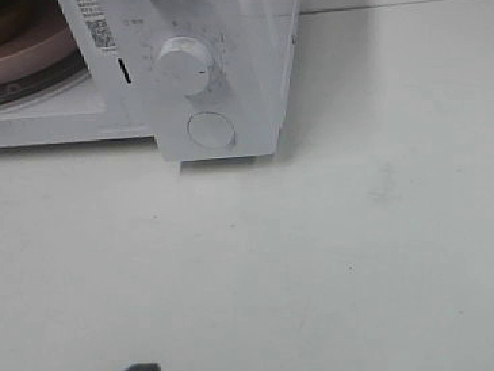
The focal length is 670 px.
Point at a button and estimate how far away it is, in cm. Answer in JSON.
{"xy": [211, 130], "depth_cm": 51.7}
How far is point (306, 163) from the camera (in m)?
0.545
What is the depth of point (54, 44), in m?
0.542
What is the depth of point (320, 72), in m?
0.629
